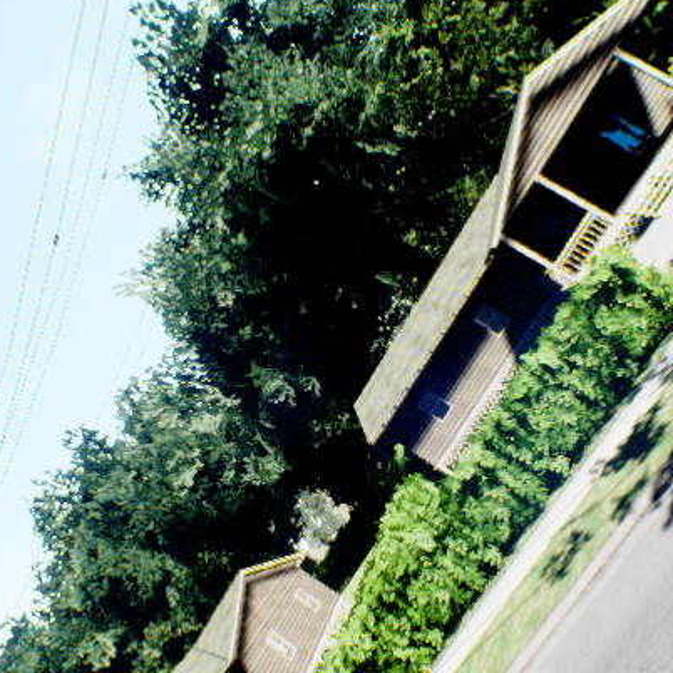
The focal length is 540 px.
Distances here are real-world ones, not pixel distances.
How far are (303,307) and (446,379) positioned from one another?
16147 mm

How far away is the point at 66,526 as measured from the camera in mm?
63554

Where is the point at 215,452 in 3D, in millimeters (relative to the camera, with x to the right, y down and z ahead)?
(-14540, 14289, 63484)

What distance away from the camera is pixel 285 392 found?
3921 cm

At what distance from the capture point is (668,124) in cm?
2416

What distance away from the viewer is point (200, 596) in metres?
53.9

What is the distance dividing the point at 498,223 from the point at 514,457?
39.2 ft

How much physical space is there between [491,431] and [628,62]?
16669 millimetres

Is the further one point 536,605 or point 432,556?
point 432,556

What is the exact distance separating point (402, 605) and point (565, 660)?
5656 mm

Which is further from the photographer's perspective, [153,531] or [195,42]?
[153,531]

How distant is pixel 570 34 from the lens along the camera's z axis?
44.9 m

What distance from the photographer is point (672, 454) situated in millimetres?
7610

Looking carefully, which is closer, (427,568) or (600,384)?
(600,384)

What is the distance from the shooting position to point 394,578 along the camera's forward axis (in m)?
12.0

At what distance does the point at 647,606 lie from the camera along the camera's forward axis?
603cm

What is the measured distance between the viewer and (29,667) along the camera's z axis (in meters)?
66.2

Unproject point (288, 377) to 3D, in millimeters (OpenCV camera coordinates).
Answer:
(-3579, 3342, 40631)

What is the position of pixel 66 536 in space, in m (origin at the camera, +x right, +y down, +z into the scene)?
(-32.43, 24.27, 62.60)

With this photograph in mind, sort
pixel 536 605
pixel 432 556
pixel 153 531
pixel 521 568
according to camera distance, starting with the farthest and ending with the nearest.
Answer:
pixel 153 531
pixel 432 556
pixel 521 568
pixel 536 605

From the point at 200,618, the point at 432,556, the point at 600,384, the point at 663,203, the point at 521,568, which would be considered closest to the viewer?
the point at 521,568

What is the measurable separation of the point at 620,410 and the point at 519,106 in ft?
46.9

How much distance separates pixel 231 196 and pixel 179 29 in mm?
18101
